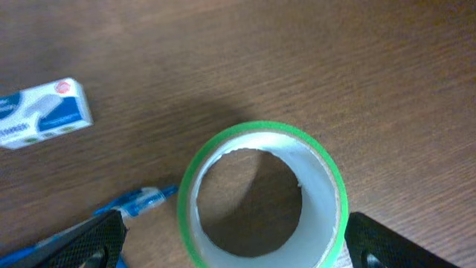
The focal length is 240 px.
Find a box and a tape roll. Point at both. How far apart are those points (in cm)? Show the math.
Box: at (45, 111), depth ≈ 15.4 cm
Tape roll: at (311, 249), depth ≈ 13.9 cm
Offset across the image ≈ 18.5 cm
Depth offset = 15.4 − 13.9 = 1.5 cm
Distance = √(offset across the image² + depth offset²) = √(18.5² + 1.5²) = 18.6 cm
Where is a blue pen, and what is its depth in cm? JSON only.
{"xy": [146, 198], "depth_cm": 15.7}
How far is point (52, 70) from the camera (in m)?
0.175
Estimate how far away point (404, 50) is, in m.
0.212
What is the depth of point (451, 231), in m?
0.182
